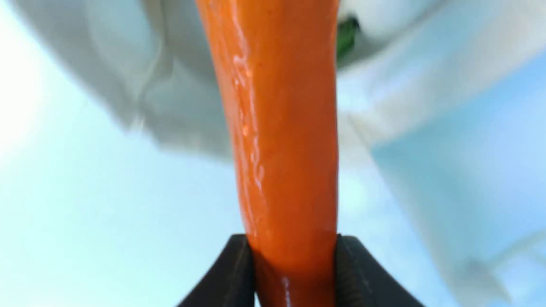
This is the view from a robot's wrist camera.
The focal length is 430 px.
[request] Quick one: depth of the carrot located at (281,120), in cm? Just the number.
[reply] 8.8
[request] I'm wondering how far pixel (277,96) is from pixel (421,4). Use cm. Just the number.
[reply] 15.2
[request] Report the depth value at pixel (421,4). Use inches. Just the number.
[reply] 8.1
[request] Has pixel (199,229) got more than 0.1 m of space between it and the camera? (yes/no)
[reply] yes
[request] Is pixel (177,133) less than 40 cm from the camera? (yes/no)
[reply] yes
